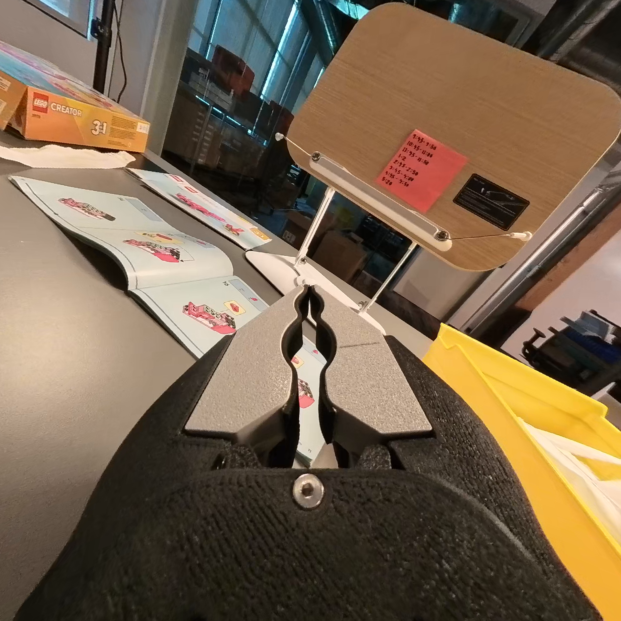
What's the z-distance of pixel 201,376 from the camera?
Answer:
0.080 m.
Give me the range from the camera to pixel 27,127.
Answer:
0.318 m.
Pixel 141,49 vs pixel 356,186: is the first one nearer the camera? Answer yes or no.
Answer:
No.
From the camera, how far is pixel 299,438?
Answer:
0.184 m.
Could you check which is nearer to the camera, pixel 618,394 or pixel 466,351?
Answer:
Pixel 466,351.
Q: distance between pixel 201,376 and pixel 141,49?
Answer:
3.823 m.
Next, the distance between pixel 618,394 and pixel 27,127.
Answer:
2.563 m.
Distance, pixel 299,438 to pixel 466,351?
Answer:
0.177 m.
